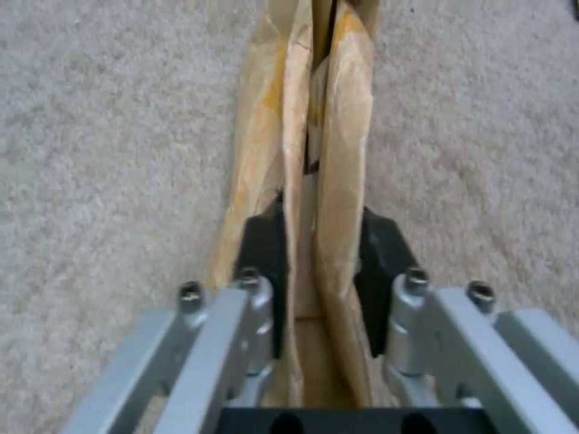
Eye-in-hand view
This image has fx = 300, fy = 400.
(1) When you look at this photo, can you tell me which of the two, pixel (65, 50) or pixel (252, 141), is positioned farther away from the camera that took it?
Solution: Pixel (65, 50).
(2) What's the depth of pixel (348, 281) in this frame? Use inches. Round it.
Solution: 4 inches.
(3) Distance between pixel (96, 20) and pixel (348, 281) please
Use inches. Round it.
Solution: 8 inches.
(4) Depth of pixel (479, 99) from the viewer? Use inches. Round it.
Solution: 8 inches.
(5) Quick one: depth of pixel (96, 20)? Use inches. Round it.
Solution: 7 inches.
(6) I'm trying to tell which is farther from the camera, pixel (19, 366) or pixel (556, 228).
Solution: Pixel (556, 228).
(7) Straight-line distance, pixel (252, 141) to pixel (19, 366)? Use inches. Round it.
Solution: 5 inches.
